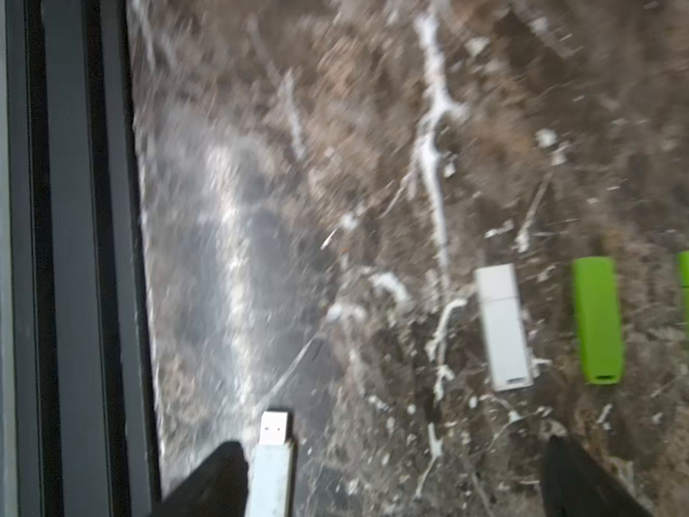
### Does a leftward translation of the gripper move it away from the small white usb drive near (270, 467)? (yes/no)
no

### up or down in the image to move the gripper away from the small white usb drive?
up

